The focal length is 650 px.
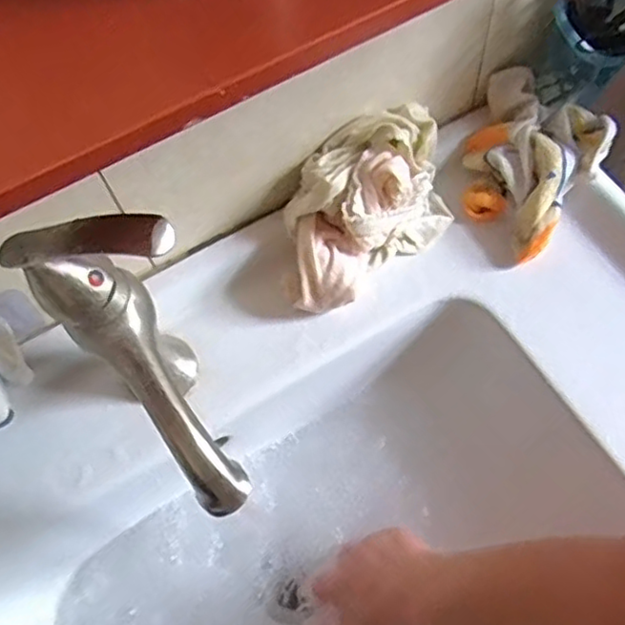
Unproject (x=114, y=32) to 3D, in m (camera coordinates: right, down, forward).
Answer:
(-0.084, -0.119, 0.282)

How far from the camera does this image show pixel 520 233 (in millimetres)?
519

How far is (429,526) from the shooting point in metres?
0.523

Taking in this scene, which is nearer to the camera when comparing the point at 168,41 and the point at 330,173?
the point at 168,41

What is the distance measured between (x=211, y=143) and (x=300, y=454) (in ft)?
0.858

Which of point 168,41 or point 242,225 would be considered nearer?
point 168,41

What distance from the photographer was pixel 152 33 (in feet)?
0.929

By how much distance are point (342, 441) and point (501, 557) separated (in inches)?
7.53

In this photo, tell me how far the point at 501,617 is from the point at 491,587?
0.018 metres

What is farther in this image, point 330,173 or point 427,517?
point 427,517

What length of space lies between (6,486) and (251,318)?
21.1 cm

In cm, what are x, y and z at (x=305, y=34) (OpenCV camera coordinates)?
(-0.3, -11.8, 28.0)

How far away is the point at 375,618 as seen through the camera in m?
0.470

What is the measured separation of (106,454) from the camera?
477 mm

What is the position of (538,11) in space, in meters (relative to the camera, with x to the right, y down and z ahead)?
(0.172, -0.229, 0.495)

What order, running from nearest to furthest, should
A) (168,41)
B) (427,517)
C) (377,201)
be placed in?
1. (168,41)
2. (377,201)
3. (427,517)

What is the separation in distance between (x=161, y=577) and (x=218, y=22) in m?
0.410

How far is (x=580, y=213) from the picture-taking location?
0.516 meters

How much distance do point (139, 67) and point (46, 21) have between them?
40 mm

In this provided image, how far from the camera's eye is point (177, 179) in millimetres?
441

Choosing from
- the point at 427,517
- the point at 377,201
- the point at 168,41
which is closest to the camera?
the point at 168,41

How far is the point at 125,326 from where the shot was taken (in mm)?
371

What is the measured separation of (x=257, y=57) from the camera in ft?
0.939
